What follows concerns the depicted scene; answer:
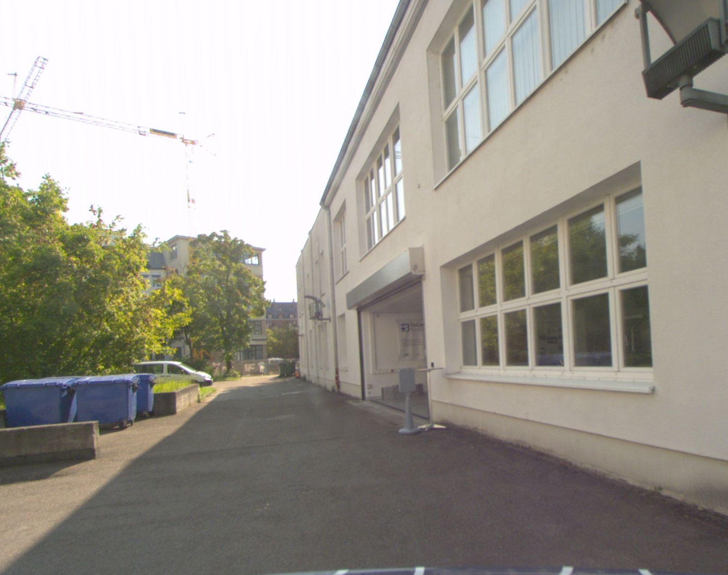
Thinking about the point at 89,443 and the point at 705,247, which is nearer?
the point at 705,247

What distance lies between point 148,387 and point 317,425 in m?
5.51

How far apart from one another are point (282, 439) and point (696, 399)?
7.85m

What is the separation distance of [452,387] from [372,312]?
7388 millimetres

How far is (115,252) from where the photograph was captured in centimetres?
1654

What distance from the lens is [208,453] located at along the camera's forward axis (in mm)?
8027

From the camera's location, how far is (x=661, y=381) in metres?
3.46

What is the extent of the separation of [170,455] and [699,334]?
8.44 metres

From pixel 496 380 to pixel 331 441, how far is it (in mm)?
3451

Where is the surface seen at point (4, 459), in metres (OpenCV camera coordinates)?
(-5.16, 2.54, 6.81)

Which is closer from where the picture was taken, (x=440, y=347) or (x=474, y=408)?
(x=474, y=408)

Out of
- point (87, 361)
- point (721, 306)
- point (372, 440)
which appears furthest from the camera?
point (87, 361)

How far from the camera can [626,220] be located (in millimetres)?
4655

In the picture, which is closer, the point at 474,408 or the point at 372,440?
the point at 474,408

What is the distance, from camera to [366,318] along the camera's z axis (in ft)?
50.4

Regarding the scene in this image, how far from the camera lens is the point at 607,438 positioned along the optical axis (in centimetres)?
407

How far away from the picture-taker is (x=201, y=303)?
48.0m

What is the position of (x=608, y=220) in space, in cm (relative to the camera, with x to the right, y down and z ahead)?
(270, -74, 462)

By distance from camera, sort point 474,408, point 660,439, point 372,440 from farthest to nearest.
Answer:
point 372,440, point 474,408, point 660,439

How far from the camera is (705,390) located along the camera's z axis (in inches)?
121

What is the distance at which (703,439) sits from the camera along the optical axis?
3.03 meters

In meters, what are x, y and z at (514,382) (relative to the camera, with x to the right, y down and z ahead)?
(2.32, 1.44, 6.28)

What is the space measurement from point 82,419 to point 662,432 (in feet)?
39.9
